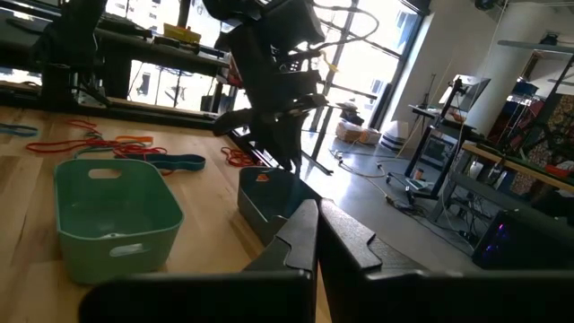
how much left or right till im lined up with the teal basket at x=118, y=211
A rough figure will do. Answer: left 23 centimeters
Forward distance along the tool axis, fingertips to the teal basket? A rough figure will do. Answer: around 22 centimeters
